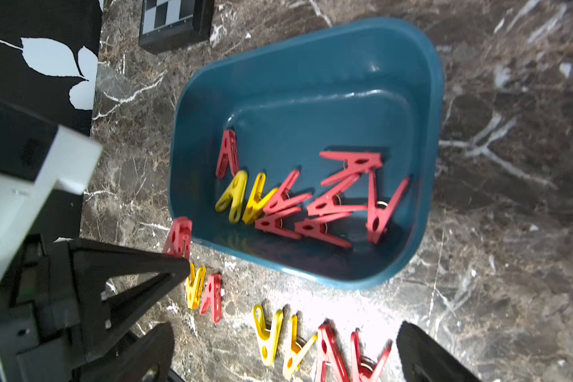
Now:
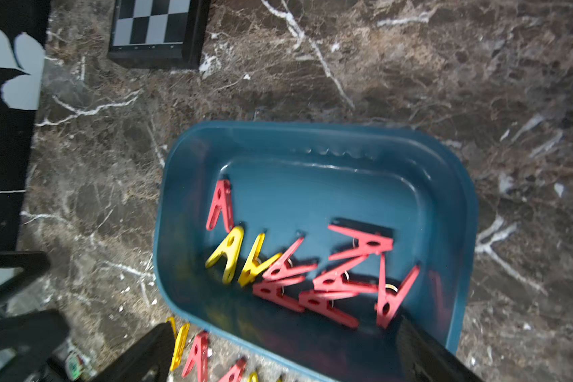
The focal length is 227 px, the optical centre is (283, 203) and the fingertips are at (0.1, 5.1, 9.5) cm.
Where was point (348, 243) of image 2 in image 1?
[340, 168]
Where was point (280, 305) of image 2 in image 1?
[279, 235]
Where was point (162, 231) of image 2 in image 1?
[173, 181]
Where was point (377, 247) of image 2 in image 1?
[366, 164]
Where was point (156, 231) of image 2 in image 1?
[168, 181]
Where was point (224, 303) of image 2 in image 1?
[232, 235]
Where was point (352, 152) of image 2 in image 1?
[335, 71]
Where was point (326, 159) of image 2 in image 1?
[317, 89]
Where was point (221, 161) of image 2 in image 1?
[227, 112]
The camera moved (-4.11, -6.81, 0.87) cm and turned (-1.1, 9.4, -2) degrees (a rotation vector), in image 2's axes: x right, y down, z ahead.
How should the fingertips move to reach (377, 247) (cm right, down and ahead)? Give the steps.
In image 1: (366, 164)
Lens distortion: small
With the camera's turn undone = (366, 164) rotated by (1.1, -9.4, 2) degrees = (327, 164)
Shift in y = 164 - 247 = -83 px
Pixels from centre = 164 - 203 = -39 px
Depth = (focal length * move down - pixels from centre * move ahead) / shift = (227 * (-6.81) - (-39) * 0.87) / (-83) = (-1545.87 - (-33.93)) / (-83) = -1511.94 / (-83) = 18.2 cm
Right of the camera ~ 7.6 cm
Down from the camera ~ 3.3 cm
From the fingertips = (right, down, depth) - fingertips = (7.6, 3.3, 18.2) - (0.1, 5.1, 9.5) = (7.5, -1.8, 8.7) cm
Would closing now pinch that exact spot? no
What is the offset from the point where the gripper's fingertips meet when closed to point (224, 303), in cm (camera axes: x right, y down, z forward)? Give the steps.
In image 1: (232, 235)
Lens distortion: small
With the camera's turn undone = (232, 235) rotated by (1.1, -9.4, 2) degrees = (190, 230)
Shift in y = 230 - 303 = -73 px
Pixels from centre = 230 - 203 = 27 px
Depth = (focal length * move down - pixels from centre * move ahead) / shift = (227 * (-6.81) - 27 * 0.87) / (-73) = (-1545.87 - 23.49) / (-73) = -1569.36 / (-73) = 21.5 cm
Right of the camera ~ -5.6 cm
Down from the camera ~ 8.8 cm
From the fingertips = (right, down, depth) - fingertips = (-5.6, 8.8, 21.5) - (0.1, 5.1, 9.5) = (-5.7, 3.7, 12.0) cm
Would closing now pinch that exact spot? no
